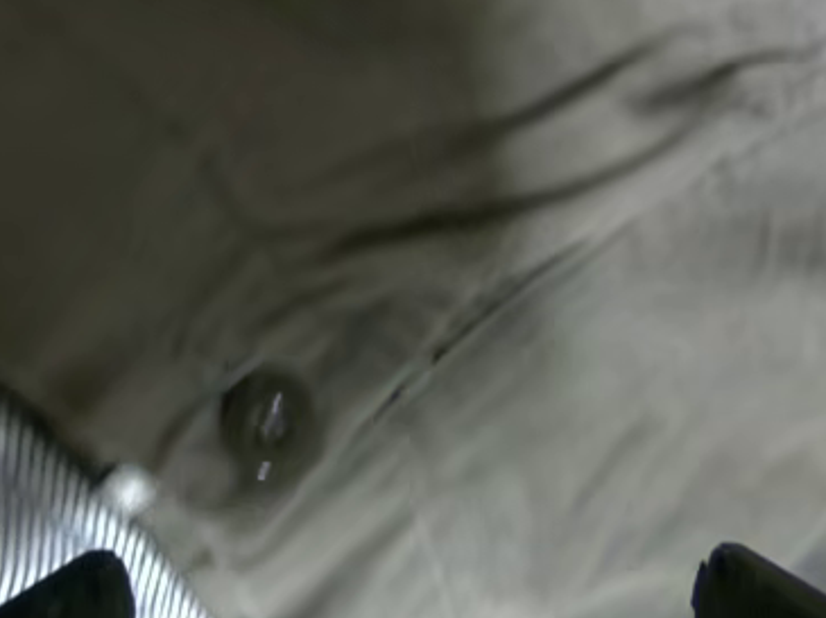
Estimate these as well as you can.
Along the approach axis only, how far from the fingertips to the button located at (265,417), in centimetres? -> 3.6cm.
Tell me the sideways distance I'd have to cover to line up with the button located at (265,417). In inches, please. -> Roughly 1.0in to the left.
